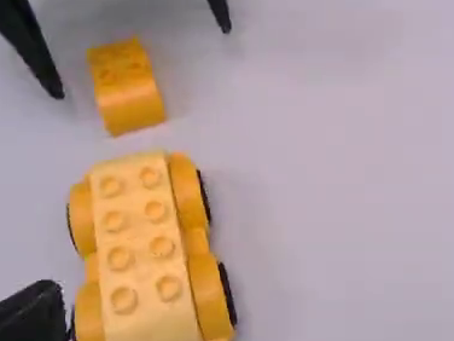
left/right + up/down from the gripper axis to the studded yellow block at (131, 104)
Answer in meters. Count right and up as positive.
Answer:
-0.085, -0.024
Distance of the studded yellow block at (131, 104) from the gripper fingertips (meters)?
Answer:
0.183
